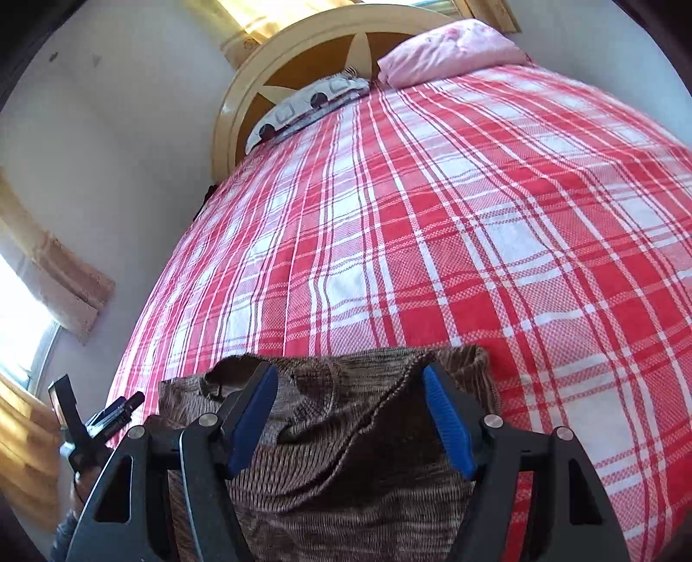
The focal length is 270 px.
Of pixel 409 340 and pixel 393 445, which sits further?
pixel 409 340

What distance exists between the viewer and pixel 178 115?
1187 mm

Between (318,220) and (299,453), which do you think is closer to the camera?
(299,453)

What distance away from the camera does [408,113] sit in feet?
1.675

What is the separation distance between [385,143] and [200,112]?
61.18 inches

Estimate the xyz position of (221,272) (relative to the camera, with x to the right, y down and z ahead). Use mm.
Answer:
(-239, -49, 460)

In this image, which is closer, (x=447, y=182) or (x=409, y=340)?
(x=409, y=340)

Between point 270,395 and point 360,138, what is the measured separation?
1.936 feet

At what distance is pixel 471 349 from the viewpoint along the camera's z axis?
0.155 meters

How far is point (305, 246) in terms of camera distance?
357mm

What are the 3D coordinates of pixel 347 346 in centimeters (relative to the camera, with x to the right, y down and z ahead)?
(-0.1, 4.1, 22.2)

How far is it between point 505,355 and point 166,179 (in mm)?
2278

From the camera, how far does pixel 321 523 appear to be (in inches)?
5.13

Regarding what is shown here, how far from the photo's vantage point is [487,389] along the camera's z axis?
0.130m

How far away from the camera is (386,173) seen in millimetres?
369

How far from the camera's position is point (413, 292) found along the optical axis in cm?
21.9

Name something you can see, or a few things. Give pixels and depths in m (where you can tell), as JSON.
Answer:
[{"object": "red plaid bedspread", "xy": [432, 215], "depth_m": 0.262}, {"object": "brown knit sweater", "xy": [346, 453]}]

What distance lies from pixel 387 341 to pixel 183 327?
384 mm
